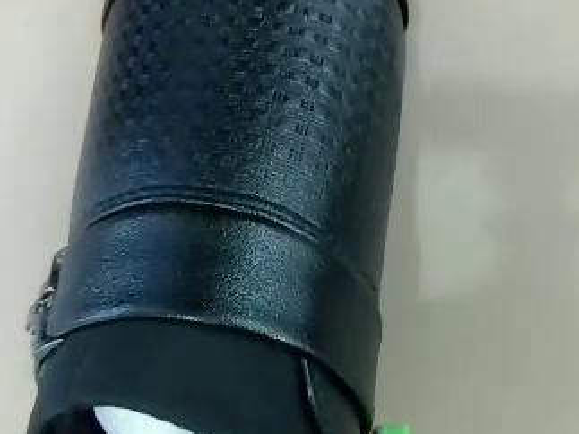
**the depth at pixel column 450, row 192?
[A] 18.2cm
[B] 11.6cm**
[A]

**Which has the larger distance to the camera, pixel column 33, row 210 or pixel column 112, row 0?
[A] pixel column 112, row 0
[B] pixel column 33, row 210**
[B]

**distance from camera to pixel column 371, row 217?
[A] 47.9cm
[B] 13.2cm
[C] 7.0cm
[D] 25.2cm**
[B]

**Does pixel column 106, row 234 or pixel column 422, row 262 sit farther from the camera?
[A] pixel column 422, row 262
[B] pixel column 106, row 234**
[A]

